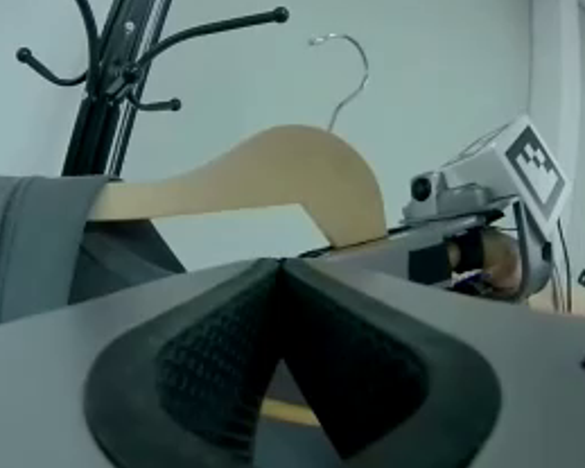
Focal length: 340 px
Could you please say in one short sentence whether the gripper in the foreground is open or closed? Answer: The gripper is closed, with its fingertips meeting.
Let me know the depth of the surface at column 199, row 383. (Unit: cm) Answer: 7.8
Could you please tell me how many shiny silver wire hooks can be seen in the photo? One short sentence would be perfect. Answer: There is one shiny silver wire hook.
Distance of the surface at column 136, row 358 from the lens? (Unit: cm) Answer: 5.9
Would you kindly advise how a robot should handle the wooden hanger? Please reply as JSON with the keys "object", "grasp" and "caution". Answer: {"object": "wooden hanger", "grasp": "hold the wooden body firmly near the base of its hook", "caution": "move slowly so that the grey fabric does not slip off or snag"}
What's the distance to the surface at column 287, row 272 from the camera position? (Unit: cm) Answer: 11.0
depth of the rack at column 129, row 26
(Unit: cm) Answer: 33.5
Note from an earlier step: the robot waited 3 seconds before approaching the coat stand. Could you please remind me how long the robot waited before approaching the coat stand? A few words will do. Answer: 3 seconds
